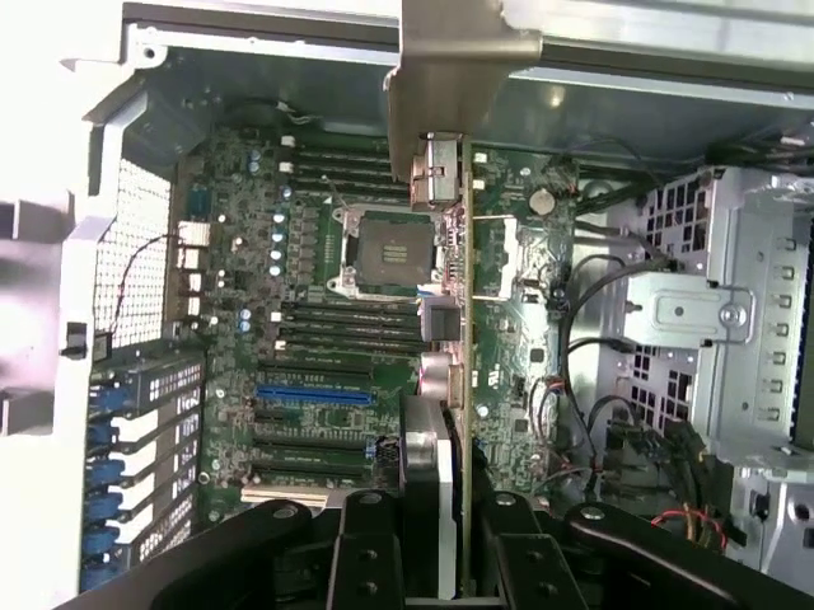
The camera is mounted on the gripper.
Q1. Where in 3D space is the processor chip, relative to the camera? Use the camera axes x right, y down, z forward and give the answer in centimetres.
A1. (-0.9, -4.2, 39.4)

